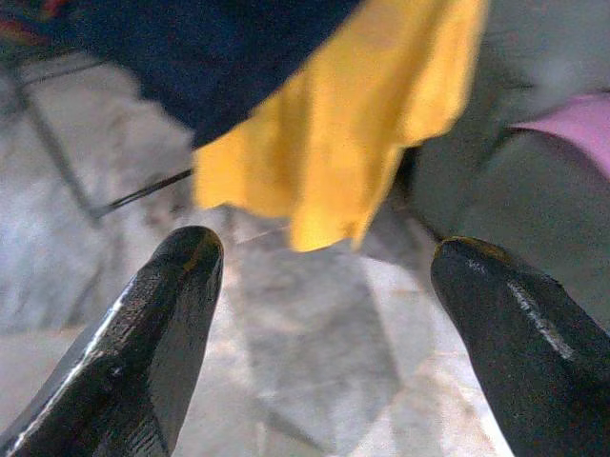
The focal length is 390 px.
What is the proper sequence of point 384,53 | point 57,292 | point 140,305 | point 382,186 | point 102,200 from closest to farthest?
point 140,305 < point 384,53 < point 382,186 < point 57,292 < point 102,200

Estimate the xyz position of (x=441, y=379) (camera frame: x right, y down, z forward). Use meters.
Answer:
(0.272, 0.313, 0.802)

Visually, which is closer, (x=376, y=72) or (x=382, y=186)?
(x=376, y=72)

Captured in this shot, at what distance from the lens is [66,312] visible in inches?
30.64

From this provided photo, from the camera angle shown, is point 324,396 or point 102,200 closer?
point 324,396

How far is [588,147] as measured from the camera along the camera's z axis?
583mm

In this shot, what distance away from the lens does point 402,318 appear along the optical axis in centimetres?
86.6

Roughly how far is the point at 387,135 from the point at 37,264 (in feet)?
2.554

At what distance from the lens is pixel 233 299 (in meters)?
0.828

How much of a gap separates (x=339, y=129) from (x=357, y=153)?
56mm

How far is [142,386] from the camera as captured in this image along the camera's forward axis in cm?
5.9

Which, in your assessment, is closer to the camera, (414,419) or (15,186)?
(414,419)

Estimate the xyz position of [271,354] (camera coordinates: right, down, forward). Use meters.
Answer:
(-0.078, 0.250, 0.768)

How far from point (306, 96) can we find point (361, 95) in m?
0.081

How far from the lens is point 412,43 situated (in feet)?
1.612

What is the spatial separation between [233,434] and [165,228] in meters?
0.479

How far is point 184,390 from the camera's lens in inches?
3.05

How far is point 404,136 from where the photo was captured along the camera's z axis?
0.573 meters

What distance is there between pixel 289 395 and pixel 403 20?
2.104 ft

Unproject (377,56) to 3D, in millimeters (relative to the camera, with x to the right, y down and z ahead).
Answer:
(89, -228, 510)

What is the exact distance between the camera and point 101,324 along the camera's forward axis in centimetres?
6.0

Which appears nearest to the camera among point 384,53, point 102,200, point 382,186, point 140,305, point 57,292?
point 140,305
